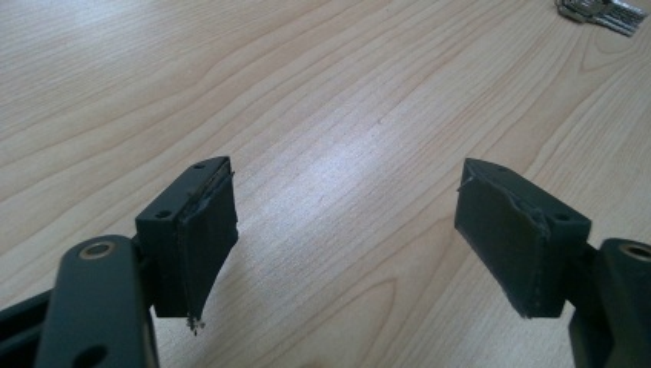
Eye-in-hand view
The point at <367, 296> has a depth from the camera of 12 centimetres.
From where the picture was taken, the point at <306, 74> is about 17 centimetres away.
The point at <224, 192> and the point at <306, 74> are 9 centimetres apart.
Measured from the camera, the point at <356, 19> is 19 centimetres away.
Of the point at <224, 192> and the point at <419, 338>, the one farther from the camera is the point at <419, 338>.
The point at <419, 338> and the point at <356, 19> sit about 17 centimetres from each other.
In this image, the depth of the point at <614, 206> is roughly 16 centimetres.
